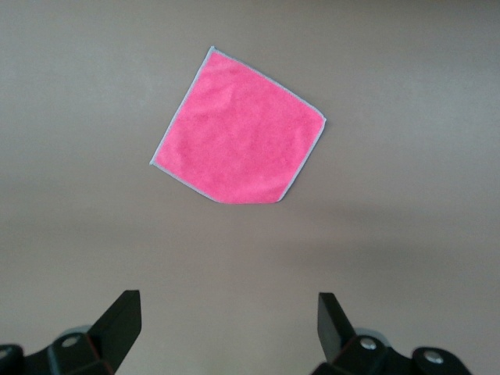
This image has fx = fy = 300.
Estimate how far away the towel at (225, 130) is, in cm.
53.4
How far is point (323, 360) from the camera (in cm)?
62.1
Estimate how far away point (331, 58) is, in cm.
51.8
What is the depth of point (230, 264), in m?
0.586
